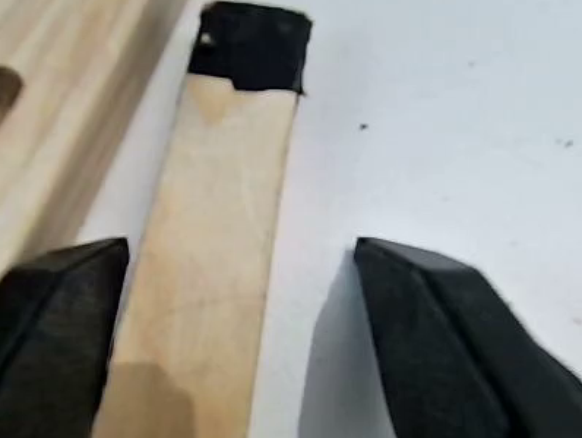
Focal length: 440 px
(1) Estimate the distance from the camera to pixel (x=130, y=403). Use inches. Tell me briefly.
Solution: About 2.9 inches.
(2) Tell me how far into the scene the thin crossbar located at (x=209, y=305) sits, measured from the camera. Use inches. Tell me briefly.
Solution: Its depth is about 3.2 inches.
(3) Can you tell how far pixel (x=239, y=186) is from the camera, in inches? Tell me briefly.
Solution: The camera is 3.6 inches from pixel (x=239, y=186).
(4) Looking at this photo, what's the depth of pixel (x=108, y=281), in inches? Tell me briefly.
Solution: 3.3 inches, roughly.
(5) Taking depth into account, what's the distance between the thin crossbar located at (x=209, y=305) and pixel (x=272, y=284), in inches? Tell me briefly.
Solution: About 0.8 inches apart.
